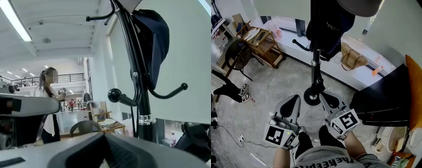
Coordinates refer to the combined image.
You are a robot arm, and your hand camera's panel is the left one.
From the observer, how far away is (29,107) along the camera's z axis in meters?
0.11

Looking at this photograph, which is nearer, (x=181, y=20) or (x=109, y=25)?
(x=181, y=20)

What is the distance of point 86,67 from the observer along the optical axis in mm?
3423

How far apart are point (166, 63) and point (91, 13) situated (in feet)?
6.23

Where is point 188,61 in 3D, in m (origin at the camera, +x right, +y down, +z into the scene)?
(0.635, -0.183, 0.531)

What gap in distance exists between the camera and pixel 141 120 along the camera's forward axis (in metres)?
0.21

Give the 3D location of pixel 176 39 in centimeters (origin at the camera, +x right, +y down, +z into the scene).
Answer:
(59.4, -38.9, 59.6)

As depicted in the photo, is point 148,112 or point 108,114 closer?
point 148,112

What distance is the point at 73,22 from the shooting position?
6.130ft

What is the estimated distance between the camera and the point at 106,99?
203.8 centimetres

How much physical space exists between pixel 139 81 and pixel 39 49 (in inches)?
132.66

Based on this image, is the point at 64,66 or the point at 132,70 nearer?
the point at 132,70

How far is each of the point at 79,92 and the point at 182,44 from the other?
130.48 inches

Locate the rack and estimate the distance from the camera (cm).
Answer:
(138, 74), 22.2 cm

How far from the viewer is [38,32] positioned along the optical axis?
182.6 cm

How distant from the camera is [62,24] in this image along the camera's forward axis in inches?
71.95

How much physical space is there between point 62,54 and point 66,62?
0.72 metres

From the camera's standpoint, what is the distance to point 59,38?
224.8 centimetres
